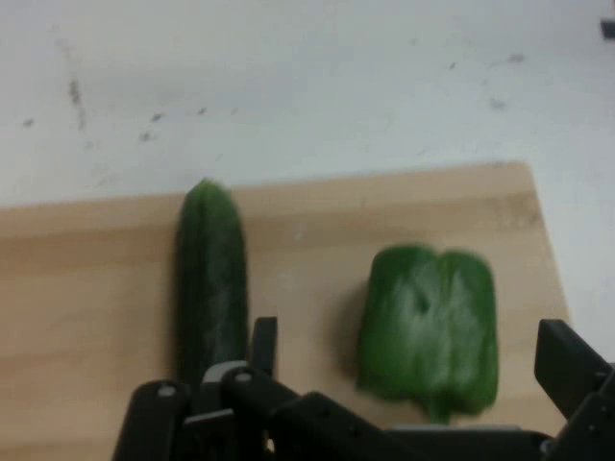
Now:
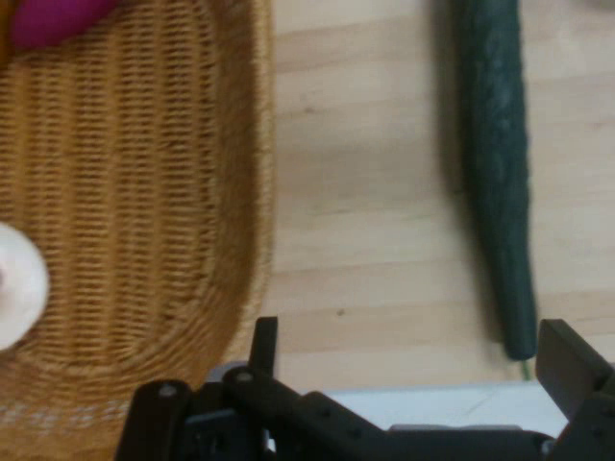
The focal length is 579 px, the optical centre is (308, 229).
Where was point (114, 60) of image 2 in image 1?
out of view
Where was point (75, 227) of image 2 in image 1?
out of view
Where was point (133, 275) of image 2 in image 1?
out of view
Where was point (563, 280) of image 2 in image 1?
out of view
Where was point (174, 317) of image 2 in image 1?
out of view
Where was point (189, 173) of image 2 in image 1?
out of view
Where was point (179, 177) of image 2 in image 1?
out of view
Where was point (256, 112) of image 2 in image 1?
out of view
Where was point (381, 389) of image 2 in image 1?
out of view
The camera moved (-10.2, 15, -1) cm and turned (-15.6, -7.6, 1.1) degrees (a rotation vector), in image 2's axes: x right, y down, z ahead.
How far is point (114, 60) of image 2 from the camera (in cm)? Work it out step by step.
Same point in image 1: out of view, so can't triangulate
Depth by eye ≈ 36.1 cm
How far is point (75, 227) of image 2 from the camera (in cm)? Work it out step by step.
Same point in image 1: out of view, so can't triangulate
Depth by eye ≈ 35.9 cm
